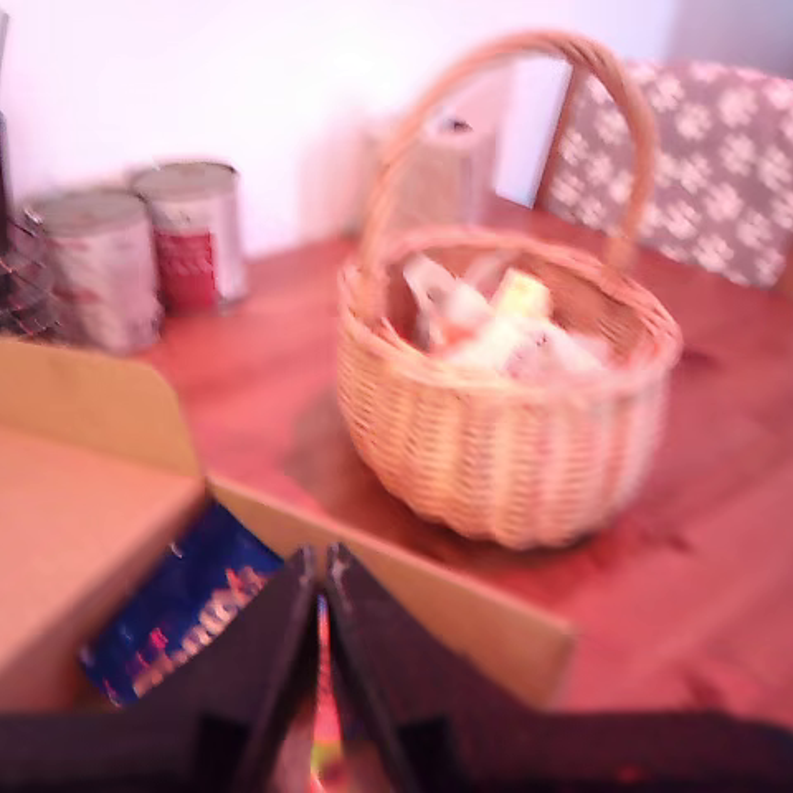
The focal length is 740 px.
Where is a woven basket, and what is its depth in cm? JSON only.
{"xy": [512, 463], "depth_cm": 39.8}
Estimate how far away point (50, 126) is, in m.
0.659
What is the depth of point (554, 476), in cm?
40.3
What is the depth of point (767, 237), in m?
0.757
